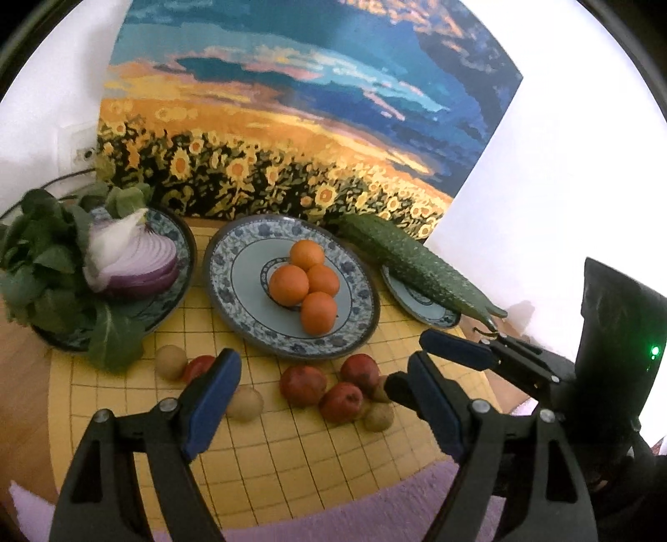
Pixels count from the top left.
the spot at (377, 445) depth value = 0.176 m
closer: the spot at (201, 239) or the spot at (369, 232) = The spot at (201, 239)
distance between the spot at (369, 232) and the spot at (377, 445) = 0.223 m
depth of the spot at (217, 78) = 0.162 m
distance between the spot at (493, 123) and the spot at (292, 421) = 0.460 m
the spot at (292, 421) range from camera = 0.166 m
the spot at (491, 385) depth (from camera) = 0.287 m
